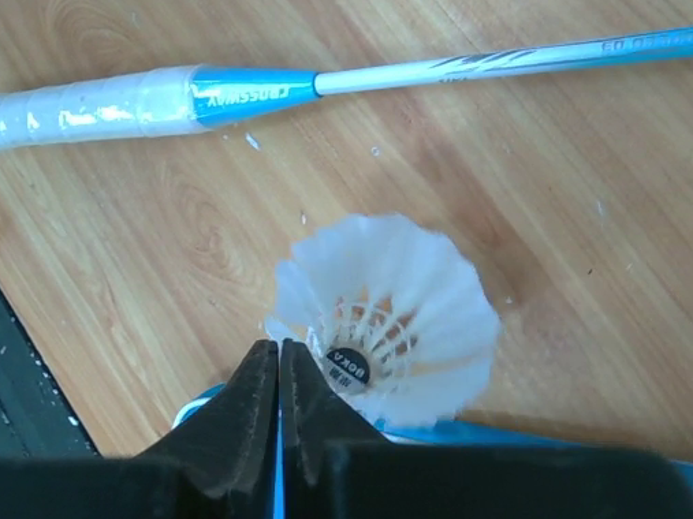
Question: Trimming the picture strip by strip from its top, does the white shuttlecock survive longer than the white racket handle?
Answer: yes

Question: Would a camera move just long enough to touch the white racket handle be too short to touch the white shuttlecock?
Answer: no

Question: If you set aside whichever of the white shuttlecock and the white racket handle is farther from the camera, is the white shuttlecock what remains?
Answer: yes

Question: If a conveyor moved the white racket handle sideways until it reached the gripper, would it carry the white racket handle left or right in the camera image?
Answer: right

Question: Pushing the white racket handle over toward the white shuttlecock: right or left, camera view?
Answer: right

